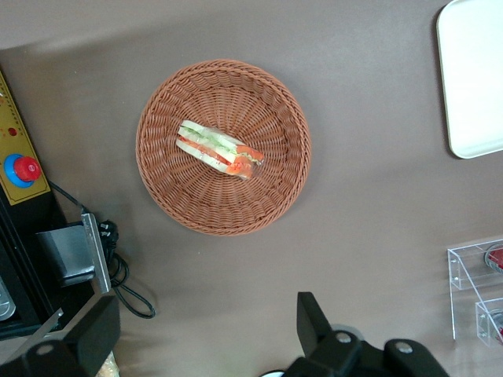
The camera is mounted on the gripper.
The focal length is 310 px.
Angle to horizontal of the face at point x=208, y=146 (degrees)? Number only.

45

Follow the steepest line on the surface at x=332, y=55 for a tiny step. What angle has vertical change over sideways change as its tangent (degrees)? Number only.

0

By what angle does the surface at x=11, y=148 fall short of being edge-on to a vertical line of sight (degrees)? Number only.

4

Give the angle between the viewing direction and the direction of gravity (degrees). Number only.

14

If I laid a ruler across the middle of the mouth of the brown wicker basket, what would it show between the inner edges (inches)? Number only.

10.8

